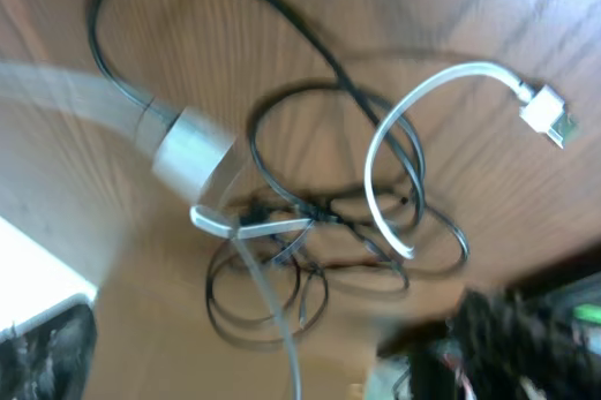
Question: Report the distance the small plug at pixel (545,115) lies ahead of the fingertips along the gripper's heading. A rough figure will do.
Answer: About 10 centimetres along the axis.

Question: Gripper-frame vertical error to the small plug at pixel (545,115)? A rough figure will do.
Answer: Shift 3 centimetres up.

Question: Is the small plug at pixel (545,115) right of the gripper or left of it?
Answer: Confirmed: right.

